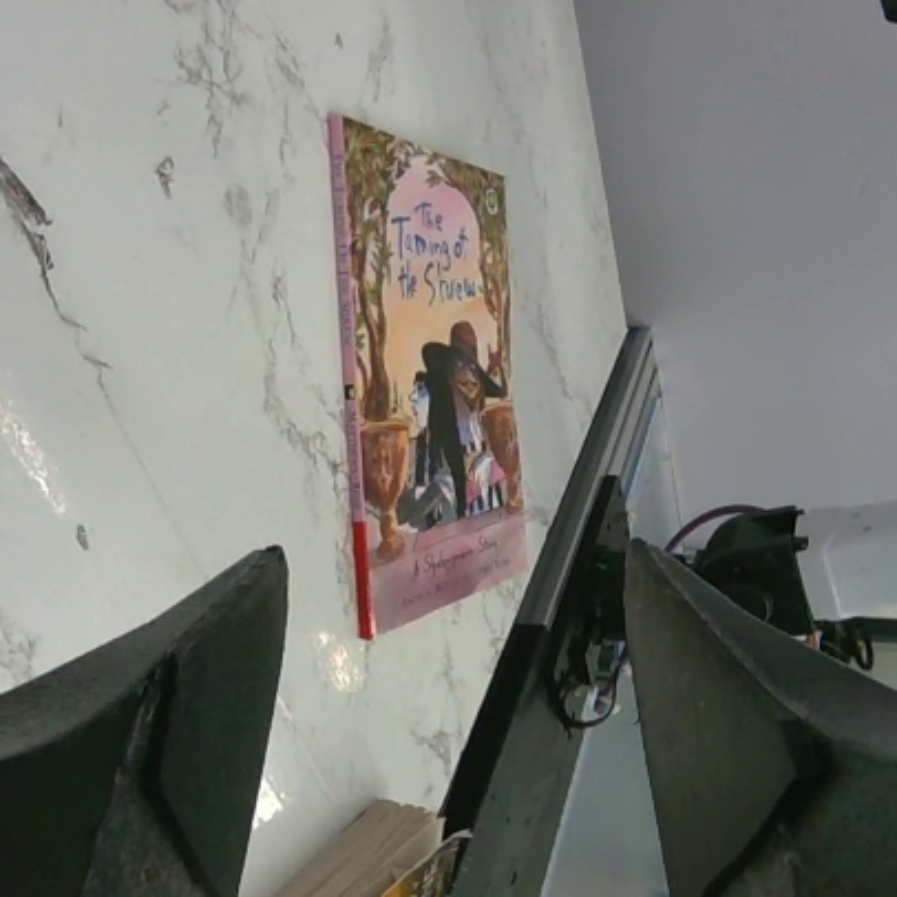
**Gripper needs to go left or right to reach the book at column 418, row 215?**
left

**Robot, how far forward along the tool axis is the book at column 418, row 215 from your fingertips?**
22.8 cm

